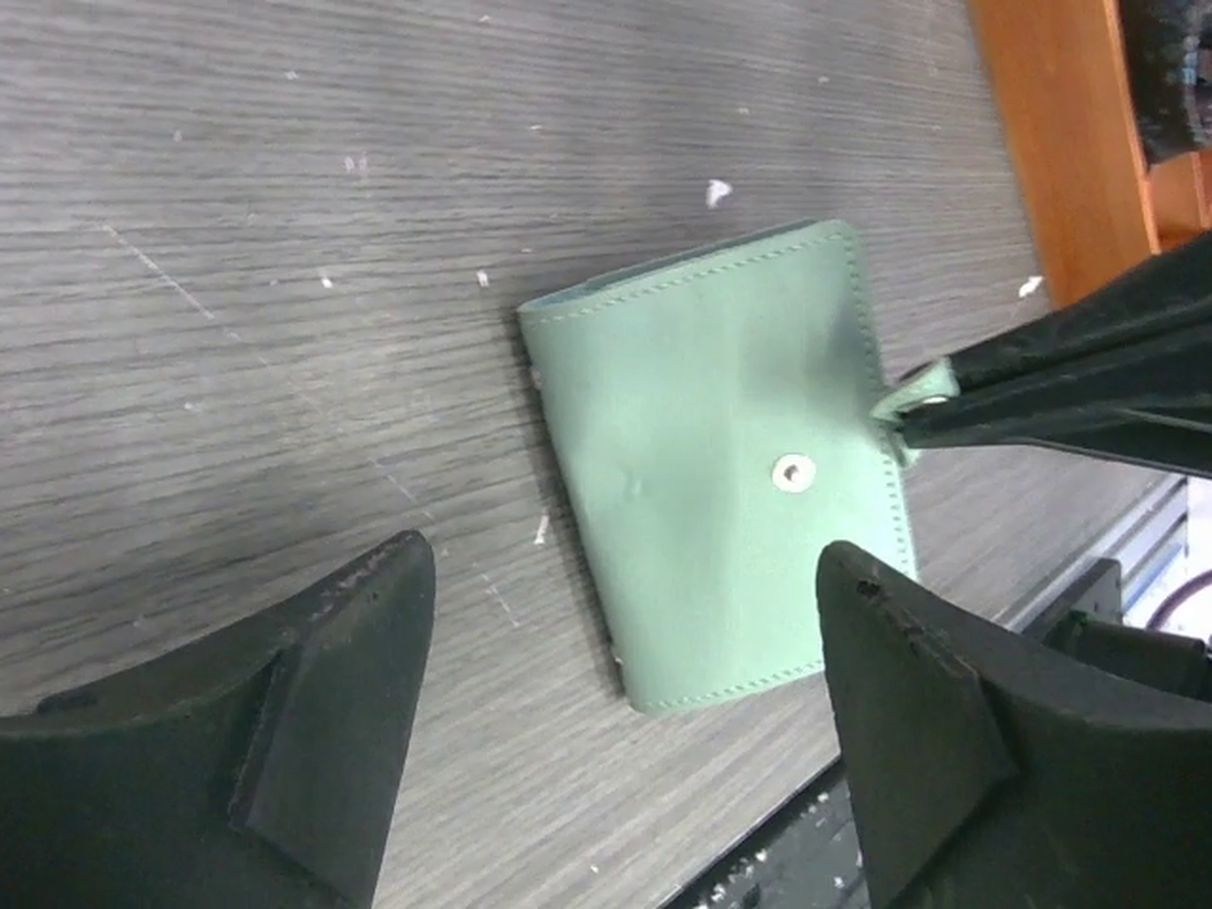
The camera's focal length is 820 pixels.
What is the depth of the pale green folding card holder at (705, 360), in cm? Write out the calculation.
Actual size ≈ 10.1 cm
Edge pixels: (682, 257), (795, 677)
Size in the image = √((795 - 682)² + (677 - 257)²) = 435 px
Distance from the camera = focal length × actual size / size in the image = 820 × 10.1 / 435 = 19.0 cm
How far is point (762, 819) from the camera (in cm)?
25.6
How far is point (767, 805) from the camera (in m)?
0.258
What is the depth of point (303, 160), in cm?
14.5
